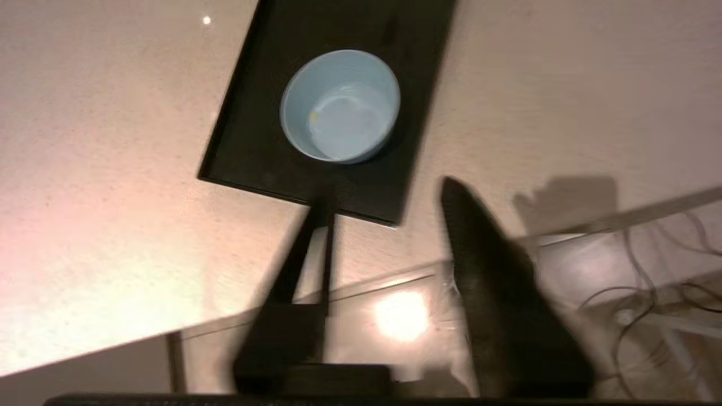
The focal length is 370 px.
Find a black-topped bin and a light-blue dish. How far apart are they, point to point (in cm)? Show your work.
Black-topped bin: pixel (302, 29), depth: about 46.4 cm
Light-blue dish: pixel (342, 99), depth: about 42.5 cm
Offset across the image: about 11.5 cm
Depth offset = 46.4 - 42.5 = 3.9 cm
Total distance = sqrt(offset across the image^2 + depth offset^2) = sqrt(11.5^2 + 3.9^2) = 12.1 cm
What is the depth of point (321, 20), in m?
0.461
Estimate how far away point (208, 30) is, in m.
0.507
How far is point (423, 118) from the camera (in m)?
0.400
